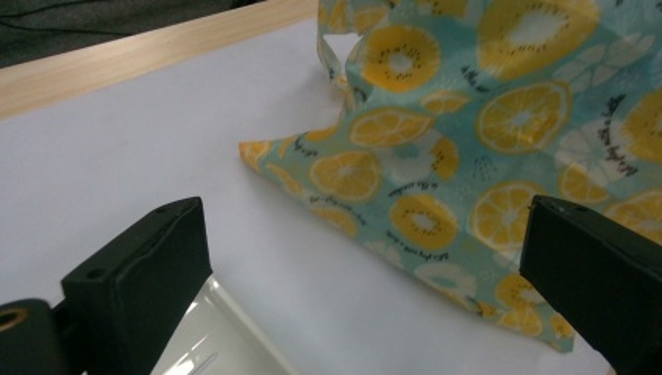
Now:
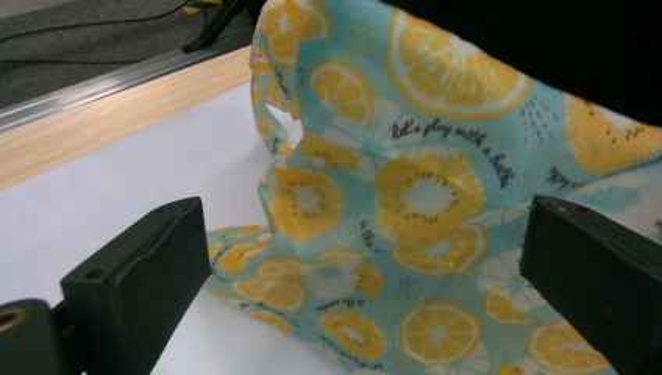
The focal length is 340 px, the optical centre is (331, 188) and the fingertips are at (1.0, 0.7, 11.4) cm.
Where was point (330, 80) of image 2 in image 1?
out of view
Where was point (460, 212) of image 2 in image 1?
[570, 37]
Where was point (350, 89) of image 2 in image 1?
out of view
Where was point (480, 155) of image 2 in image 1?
out of view
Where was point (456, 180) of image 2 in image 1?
[569, 4]
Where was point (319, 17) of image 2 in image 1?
out of view
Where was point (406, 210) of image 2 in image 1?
[511, 47]
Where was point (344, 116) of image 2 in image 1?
out of view
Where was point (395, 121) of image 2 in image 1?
out of view
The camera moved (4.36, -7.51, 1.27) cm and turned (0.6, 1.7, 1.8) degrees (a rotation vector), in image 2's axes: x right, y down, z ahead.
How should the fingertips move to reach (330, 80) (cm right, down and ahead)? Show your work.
Same point in image 1: out of view, so can't triangulate
Depth by eye: about 11.9 cm
Right of the camera = (x - centre x) * depth / focal length = (330 - 331) * 11.9 / 340 = 0.0 cm
Down from the camera = (y - centre y) * depth / focal length = (80 - 188) * 11.9 / 340 = -3.8 cm
From the fingertips = (right, down, depth) - fingertips = (0.0, -3.8, 11.9) - (1.0, 0.7, 11.4) = (-1.0, -4.5, 0.5) cm
Between the fingers? no
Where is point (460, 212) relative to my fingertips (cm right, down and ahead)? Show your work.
Same point in image 1: (570, 37)
Lens distortion: small
Without the rotation = (570, 37) rotated by (-0.6, -1.7, -1.8) degrees = (550, 37)
Parallax in y = 37 - 212 = -175 px
Pixels from centre = 37 - 188 = -151 px
Depth = (focal length * move down - pixels from centre * move ahead) / parallax = (340 * (-7.51) - (-151) * 1.27) / (-175) = (-2553.4 - (-191.77)) / (-175) = -2361.63 / (-175) = 13.5 cm
Right of the camera = (x - centre x) * depth / focal length = (460 - 331) * 13.5 / 340 = 5.1 cm
Down from the camera = (y - centre y) * depth / focal length = (212 - 188) * 13.5 / 340 = 1.0 cm
From the fingertips = (right, down, depth) - fingertips = (5.1, 1.0, 13.5) - (1.0, 0.7, 11.4) = (4.1, 0.3, 2.1) cm
Between the fingers? no
